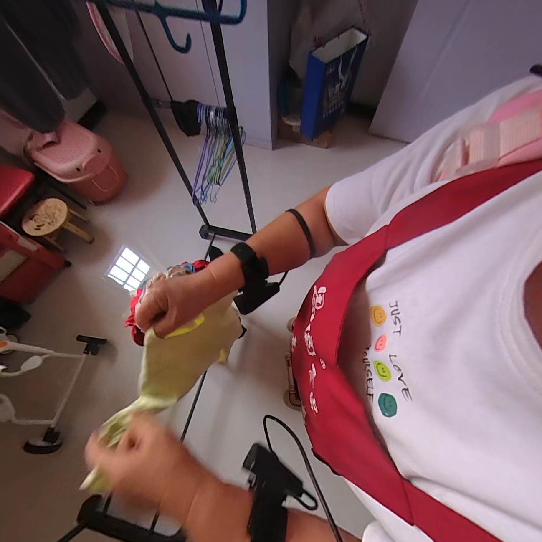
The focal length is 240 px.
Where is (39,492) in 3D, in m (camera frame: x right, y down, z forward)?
(-1.019, 0.975, 1.052)

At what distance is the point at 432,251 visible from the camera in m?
0.17

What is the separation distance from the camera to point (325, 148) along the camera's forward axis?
193.2cm

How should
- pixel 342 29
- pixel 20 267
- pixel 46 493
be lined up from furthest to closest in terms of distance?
pixel 342 29
pixel 20 267
pixel 46 493

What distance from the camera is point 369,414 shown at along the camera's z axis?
0.608 feet

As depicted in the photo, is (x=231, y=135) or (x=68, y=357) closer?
(x=231, y=135)

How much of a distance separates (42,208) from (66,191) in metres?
0.28

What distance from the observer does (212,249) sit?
1.53 m

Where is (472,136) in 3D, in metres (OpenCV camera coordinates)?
(0.140, -0.093, 0.166)

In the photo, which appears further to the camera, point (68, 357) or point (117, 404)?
point (117, 404)

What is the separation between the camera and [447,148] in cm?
18.9

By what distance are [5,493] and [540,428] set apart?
67.42 inches

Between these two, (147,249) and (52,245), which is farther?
(147,249)

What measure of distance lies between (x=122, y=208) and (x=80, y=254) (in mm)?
414

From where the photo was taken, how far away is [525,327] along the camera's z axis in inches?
4.09

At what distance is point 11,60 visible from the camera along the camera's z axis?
40.1cm

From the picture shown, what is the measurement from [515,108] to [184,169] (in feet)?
3.48

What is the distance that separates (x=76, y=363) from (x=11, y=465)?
0.42 m

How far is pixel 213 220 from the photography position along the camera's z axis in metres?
1.38

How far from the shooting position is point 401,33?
6.167 ft

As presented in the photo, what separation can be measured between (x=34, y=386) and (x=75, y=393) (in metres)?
0.17

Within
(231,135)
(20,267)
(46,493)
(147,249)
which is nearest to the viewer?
(231,135)

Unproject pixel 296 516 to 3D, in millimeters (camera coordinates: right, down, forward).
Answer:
(27, 254, 247)
